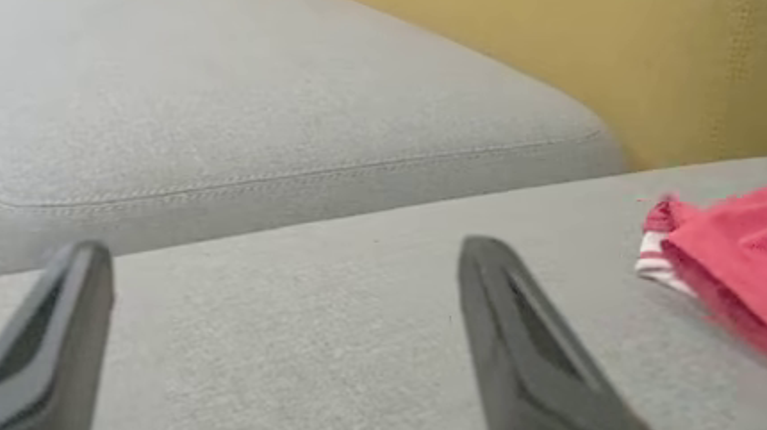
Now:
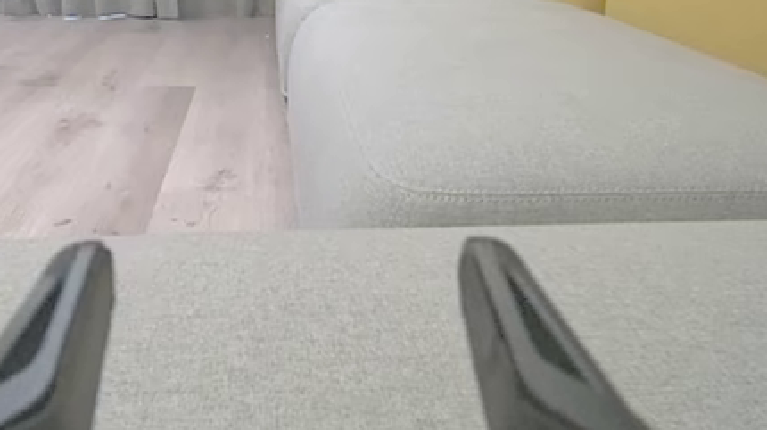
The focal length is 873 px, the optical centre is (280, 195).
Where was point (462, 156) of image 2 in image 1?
[78, 153]
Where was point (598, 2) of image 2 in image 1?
out of view
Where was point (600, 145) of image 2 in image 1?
[240, 122]
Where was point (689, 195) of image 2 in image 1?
[341, 173]
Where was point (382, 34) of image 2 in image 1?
out of view
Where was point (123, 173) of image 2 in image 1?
out of view
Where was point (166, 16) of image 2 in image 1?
out of view
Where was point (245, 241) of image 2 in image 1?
out of view
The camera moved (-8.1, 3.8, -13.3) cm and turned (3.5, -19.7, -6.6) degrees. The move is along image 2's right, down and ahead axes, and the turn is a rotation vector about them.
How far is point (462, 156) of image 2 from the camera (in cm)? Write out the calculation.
Same point in image 1: (78, 153)
Lens distortion: small
With the camera's turn undone = (78, 153) rotated by (-3.5, 19.7, 6.6) degrees = (385, 202)
Parallax in x = 385 - 462 = -77 px
Pixels from centre = 385 - 280 = 105 px
Depth = (focal length * move right - pixels from centre * move ahead) / parallax = (873 * (-8.1) - 105 * (-13.3)) / (-77) = (-7071.3 - (-1396.5)) / (-77) = -5674.8 / (-77) = 73.7 cm
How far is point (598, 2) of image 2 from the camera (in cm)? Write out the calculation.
Same point in image 1: out of view, so can't triangulate
Depth by eye ≈ 173.1 cm
